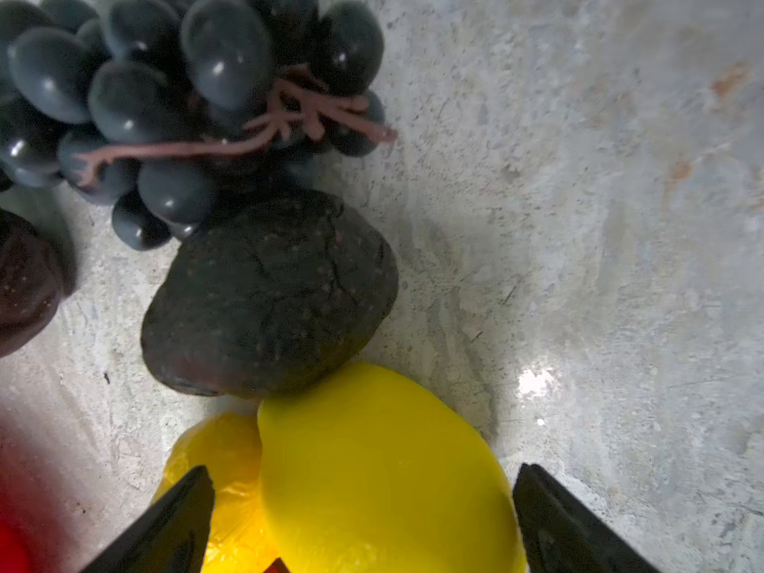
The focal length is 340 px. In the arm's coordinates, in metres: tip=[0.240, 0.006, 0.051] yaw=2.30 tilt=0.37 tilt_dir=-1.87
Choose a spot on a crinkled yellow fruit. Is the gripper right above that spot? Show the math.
Crinkled yellow fruit: at (226, 452)
Going straight down, the gripper lands at: (359, 484)
Gap right in the image ≈ -0.050 m
Gap up in the image ≈ -0.006 m (measured in the arm's xy plane; from this camera angle, the point appears above the landing spot)
Image right, in the arm's axes = (cos(yaw), sin(yaw)) = (cos(2.30), sin(2.30)) = (-0.666, 0.746)
Image up, in the arm's axes = (-sin(yaw), cos(yaw)) = (-0.746, -0.666)
Move = gap right * image right + gap up * image up = -0.050 * (-0.666, 0.746) + (-0.006) * (-0.746, -0.666) = (0.038, -0.033) m
New position = tip + move = (0.240, 0.006) + (0.038, -0.033) = (0.278, -0.027) m
Distance to move = sqrt(0.038^2 + (-0.033)^2) = 0.050 m
Lined up (within 0.02 m)? 0.050 >= 0.02, so no
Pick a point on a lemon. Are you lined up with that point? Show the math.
Lemon: at (389, 521)
Going straight down, the gripper lands at: (359, 484)
Gap right in the image ≈ 0.009 m
Gap up in the image ≈ 0.001 m
Image right, in the arm's axes = (cos(yaw), sin(yaw)) = (cos(2.30), sin(2.30)) = (-0.666, 0.746)
Image up, in the arm's axes = (-sin(yaw), cos(yaw)) = (-0.746, -0.666)
Move = gap right * image right + gap up * image up = 0.009 * (-0.666, 0.746) + 0.001 * (-0.746, -0.666) = (-0.007, 0.006) m
New position = tip + move = (0.240, 0.006) + (-0.007, 0.006) = (0.233, 0.012) m
Distance to move = sqrt((-0.007)^2 + 0.006^2) = 0.009 m
Lined up (within 0.02 m)? 0.009 < 0.02, so yes
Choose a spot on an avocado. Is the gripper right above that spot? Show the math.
Avocado: at (269, 296)
Going straight down, the gripper lands at: (359, 484)
Gap right in the image ≈ -0.021 m
Gap up in the image ≈ 0.051 m
Image right, in the arm's axes = (cos(yaw), sin(yaw)) = (cos(2.30), sin(2.30)) = (-0.666, 0.746)
Image up, in the arm's axes = (-sin(yaw), cos(yaw)) = (-0.746, -0.666)
Move = gap right * image right + gap up * image up = -0.021 * (-0.666, 0.746) + 0.051 * (-0.746, -0.666) = (-0.024, -0.050) m
New position = tip + move = (0.240, 0.006) + (-0.024, -0.050) = (0.216, -0.044) m
Distance to move = sqrt((-0.024)^2 + (-0.050)^2) = 0.055 m
Lined up (within 0.02 m)? 0.055 >= 0.02, so no
